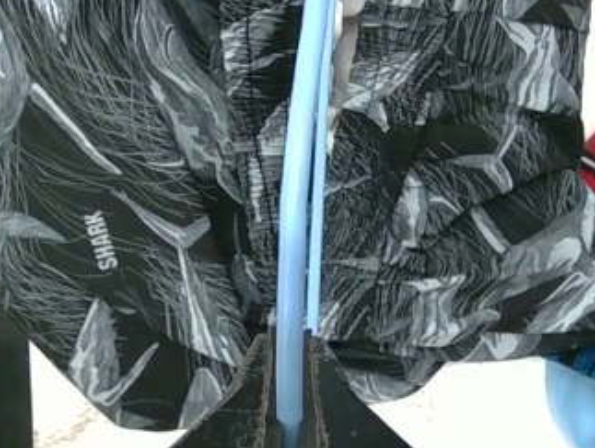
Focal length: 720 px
pixel (373, 279) distance from viewpoint:
0.319 metres.
distance camera to pixel (280, 6):
0.309 metres.
distance camera to pixel (50, 214):
0.312 metres.
lens-to-pixel (139, 447) distance:
0.370 metres.
